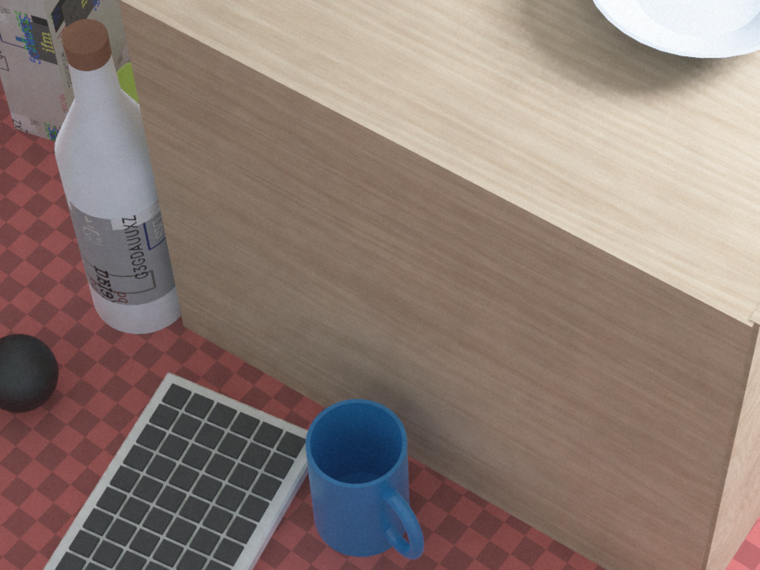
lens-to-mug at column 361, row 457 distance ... 1.51m
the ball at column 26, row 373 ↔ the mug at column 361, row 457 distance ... 0.25m
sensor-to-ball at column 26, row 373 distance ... 1.52m
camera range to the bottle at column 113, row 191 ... 1.45m
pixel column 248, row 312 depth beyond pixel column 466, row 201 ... 0.29m
